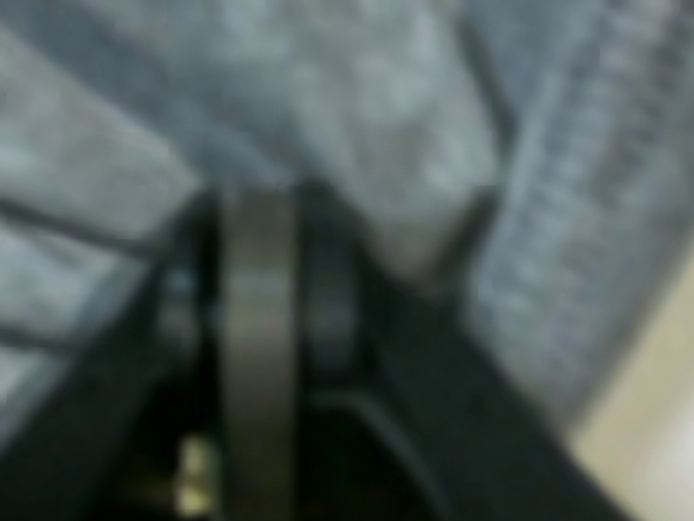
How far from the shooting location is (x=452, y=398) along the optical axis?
8.2 cm

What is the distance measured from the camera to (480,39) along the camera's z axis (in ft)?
0.363

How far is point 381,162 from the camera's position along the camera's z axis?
11.1 centimetres

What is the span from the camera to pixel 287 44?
0.355 feet

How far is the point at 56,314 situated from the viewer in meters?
0.119

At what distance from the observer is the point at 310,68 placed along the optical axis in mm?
109

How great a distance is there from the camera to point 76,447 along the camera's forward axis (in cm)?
7.4

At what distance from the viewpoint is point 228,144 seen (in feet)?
0.374
